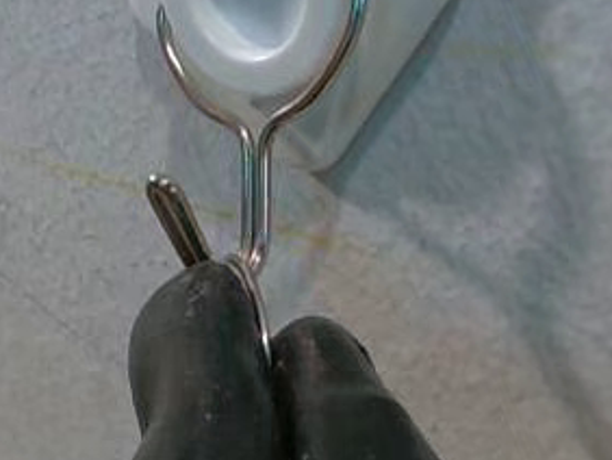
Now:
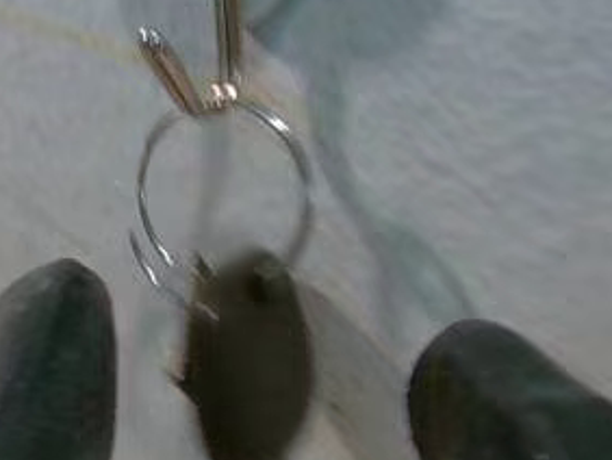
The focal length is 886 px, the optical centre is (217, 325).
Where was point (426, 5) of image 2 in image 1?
[512, 147]
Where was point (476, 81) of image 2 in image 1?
[580, 223]
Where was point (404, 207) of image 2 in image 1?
[510, 353]
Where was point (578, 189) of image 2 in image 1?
out of view
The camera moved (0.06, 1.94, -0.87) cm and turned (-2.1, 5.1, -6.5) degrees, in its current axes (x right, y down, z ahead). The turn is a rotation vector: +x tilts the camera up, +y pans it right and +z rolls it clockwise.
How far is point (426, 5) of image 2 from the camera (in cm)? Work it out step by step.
Same point in image 1: (512, 147)
Lens distortion: small
Without the rotation = (512, 147) rotated by (2.1, -5.1, 6.5) degrees = (448, 148)
Shift in y = 148 - 5 = 143 px
Pixels from centre = 148 - 325 = -177 px
Depth = (focal length * move down - pixels from centre * move ahead) / shift = (886 * 1.94 - (-177) * (-0.87)) / 143 = (1718.84 - 153.99) / 143 = 1564.85 / 143 = 10.9 cm
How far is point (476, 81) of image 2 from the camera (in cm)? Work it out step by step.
Same point in image 1: (580, 223)
Lens distortion: small
Without the rotation = (580, 223) rotated by (2.1, -5.1, 6.5) degrees = (503, 230)
Shift in y = 230 - 81 = 149 px
Pixels from centre = 230 - 325 = -95 px
Depth = (focal length * move down - pixels from centre * move ahead) / shift = (886 * 1.94 - (-95) * (-0.87)) / 149 = (1718.84 - 82.65) / 149 = 1636.19 / 149 = 11.0 cm
